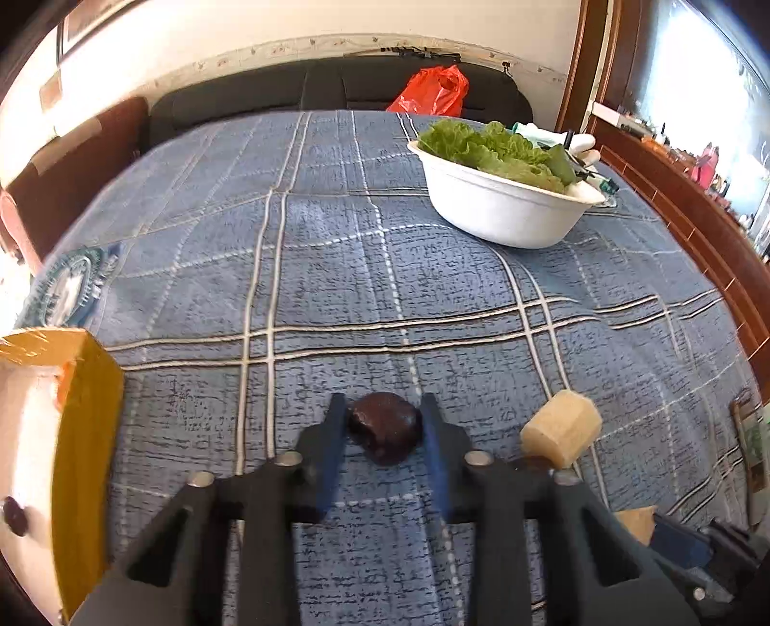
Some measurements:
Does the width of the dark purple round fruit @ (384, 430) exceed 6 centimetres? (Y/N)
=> N
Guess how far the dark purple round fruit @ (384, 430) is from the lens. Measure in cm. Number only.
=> 10.2
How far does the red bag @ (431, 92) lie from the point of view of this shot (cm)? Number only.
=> 68.5
